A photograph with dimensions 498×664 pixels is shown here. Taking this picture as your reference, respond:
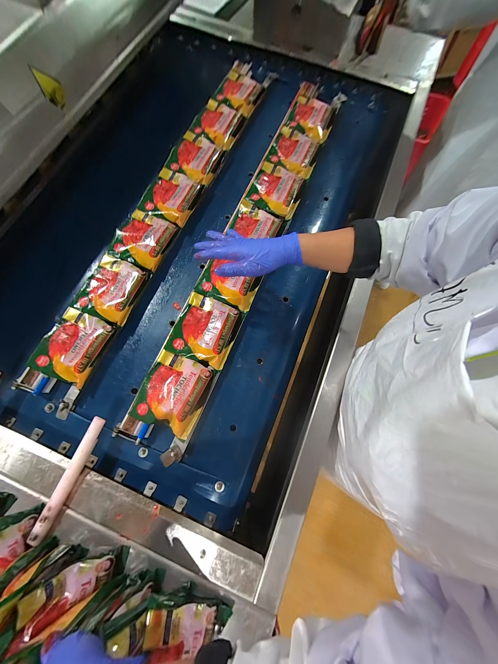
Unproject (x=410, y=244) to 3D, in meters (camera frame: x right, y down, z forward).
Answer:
(0.219, -0.119, 0.303)

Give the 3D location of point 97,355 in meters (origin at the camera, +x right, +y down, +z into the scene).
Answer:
(-0.320, 0.050, 0.472)

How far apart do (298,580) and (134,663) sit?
1.17 meters

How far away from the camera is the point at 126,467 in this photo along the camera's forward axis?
44.0 centimetres

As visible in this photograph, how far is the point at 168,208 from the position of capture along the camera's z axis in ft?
1.92

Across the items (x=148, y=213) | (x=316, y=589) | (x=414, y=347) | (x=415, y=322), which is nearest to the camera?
(x=414, y=347)

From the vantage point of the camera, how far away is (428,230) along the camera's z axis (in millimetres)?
287

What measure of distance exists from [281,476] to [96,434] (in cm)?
56.6

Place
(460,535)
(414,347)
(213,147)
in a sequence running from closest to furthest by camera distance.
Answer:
(460,535), (414,347), (213,147)

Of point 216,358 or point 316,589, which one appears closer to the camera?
point 216,358

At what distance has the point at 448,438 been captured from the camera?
0.15 metres

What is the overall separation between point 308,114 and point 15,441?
43.87 inches

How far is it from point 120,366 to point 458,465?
0.53 meters

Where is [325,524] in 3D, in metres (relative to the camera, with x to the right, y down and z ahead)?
(0.375, 0.940, 1.091)

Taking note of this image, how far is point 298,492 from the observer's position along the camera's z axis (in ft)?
1.38

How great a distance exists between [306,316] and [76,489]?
56.2 cm

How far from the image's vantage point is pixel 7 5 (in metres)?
0.47

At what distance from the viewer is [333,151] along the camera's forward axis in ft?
2.24

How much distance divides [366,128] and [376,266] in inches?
28.84

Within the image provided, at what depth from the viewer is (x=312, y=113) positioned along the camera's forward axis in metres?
0.69

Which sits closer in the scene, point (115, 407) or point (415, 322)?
point (415, 322)

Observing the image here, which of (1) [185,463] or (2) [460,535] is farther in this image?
(1) [185,463]

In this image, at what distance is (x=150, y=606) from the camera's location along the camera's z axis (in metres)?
0.31
